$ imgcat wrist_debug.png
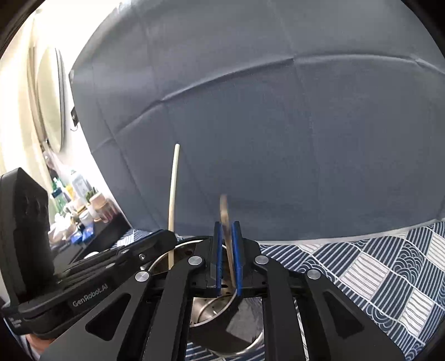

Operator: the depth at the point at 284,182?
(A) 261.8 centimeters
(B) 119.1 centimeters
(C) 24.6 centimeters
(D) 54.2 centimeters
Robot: (C) 24.6 centimeters
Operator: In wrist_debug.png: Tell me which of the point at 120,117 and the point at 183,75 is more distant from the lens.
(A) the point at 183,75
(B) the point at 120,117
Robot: (B) the point at 120,117
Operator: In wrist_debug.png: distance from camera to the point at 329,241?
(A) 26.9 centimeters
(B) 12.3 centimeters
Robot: (A) 26.9 centimeters
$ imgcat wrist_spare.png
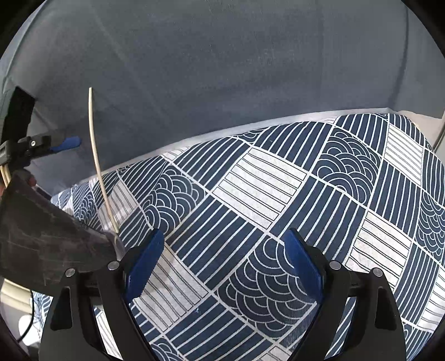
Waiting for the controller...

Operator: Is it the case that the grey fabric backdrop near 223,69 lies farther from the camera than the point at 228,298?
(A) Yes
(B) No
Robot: (A) Yes
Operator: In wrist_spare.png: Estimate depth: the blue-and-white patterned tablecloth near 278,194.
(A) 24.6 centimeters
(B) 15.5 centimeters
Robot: (B) 15.5 centimeters
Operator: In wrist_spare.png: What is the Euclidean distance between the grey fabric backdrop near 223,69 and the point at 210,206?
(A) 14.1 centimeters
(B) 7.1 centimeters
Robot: (A) 14.1 centimeters
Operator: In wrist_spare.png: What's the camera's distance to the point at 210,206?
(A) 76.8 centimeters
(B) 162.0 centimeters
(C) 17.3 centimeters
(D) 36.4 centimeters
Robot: (C) 17.3 centimeters
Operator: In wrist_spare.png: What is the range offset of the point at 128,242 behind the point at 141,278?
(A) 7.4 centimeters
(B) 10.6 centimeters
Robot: (B) 10.6 centimeters
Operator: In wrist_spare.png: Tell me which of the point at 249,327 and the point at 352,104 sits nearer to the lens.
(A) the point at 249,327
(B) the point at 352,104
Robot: (A) the point at 249,327
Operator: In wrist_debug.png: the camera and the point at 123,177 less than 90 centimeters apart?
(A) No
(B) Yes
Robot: (B) Yes
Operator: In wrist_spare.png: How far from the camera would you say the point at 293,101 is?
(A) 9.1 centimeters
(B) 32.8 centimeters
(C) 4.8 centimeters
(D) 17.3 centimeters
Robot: (D) 17.3 centimeters
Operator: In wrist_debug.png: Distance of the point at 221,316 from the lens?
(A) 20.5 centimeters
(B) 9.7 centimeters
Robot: (B) 9.7 centimeters
